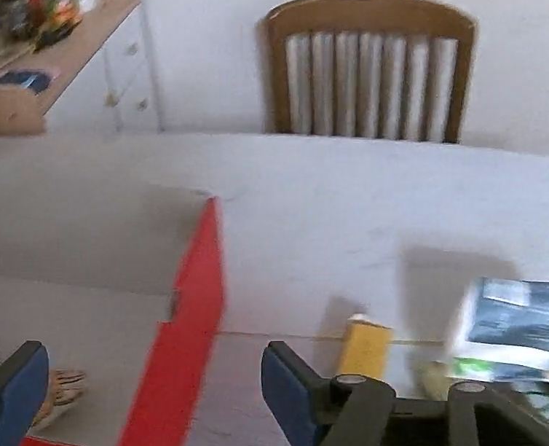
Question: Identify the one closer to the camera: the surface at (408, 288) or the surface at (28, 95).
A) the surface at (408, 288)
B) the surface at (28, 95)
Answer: A)

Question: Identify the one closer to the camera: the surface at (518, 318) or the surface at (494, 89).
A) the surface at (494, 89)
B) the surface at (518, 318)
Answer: B)

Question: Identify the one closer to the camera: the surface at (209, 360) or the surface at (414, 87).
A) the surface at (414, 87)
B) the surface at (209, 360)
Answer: B)

